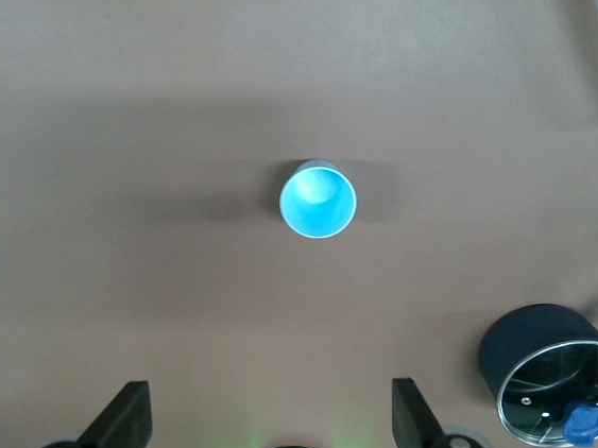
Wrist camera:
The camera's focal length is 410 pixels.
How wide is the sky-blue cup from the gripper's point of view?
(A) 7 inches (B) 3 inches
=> (B)
